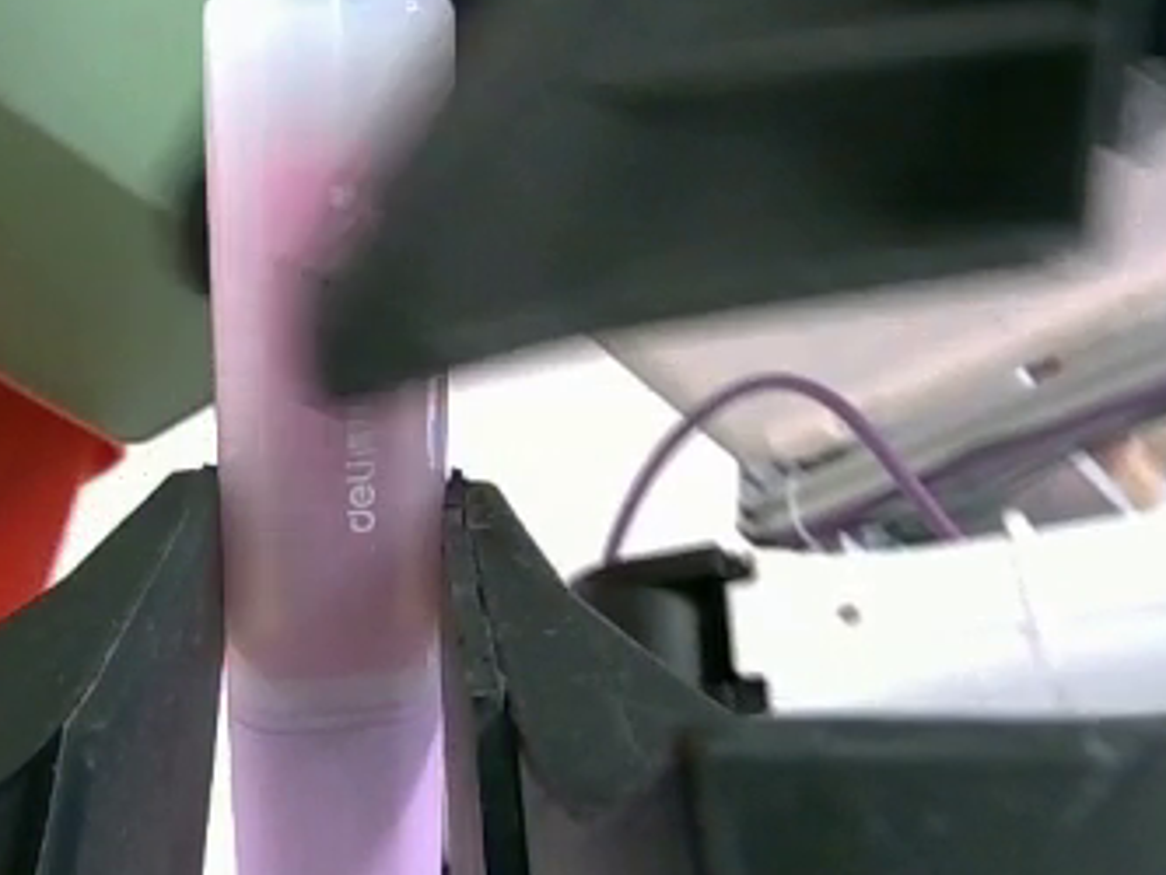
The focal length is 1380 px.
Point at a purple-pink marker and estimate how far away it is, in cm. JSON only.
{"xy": [327, 40], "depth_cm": 12.4}
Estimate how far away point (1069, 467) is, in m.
0.744
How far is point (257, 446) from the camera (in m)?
0.136
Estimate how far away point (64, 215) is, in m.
0.270
